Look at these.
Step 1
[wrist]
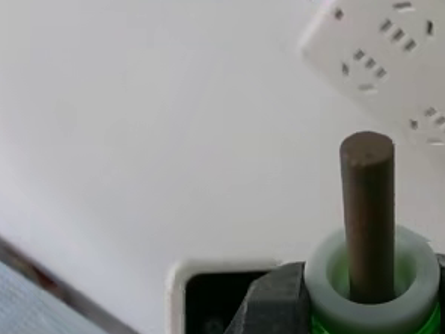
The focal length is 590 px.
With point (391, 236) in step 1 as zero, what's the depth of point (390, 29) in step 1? 0.141 meters
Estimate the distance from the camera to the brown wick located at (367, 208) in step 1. 0.078 meters
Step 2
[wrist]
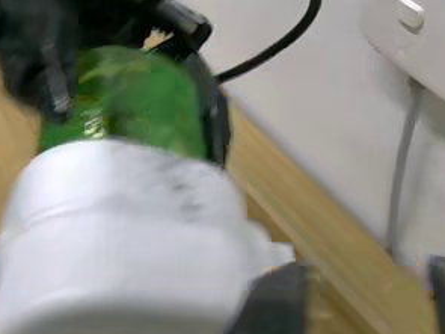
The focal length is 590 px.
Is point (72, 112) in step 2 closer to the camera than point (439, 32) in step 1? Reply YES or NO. YES
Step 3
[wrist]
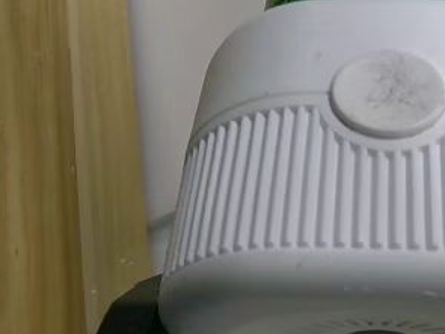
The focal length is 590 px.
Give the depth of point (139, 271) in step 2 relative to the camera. 0.099 meters
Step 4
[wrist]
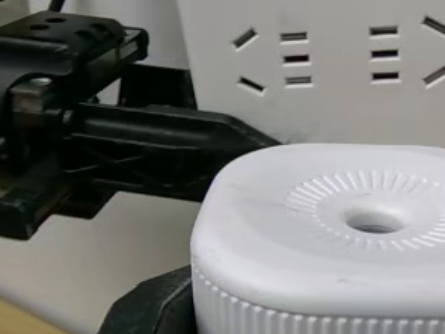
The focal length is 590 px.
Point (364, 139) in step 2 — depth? 0.454 meters
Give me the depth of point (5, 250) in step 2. 0.115 meters
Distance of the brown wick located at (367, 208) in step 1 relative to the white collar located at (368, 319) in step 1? 0.016 meters
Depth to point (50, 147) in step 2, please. 0.140 meters
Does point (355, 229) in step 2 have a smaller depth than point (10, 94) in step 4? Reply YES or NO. NO
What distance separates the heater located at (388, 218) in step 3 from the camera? 0.059 meters
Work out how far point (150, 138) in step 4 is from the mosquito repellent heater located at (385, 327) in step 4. 0.113 meters
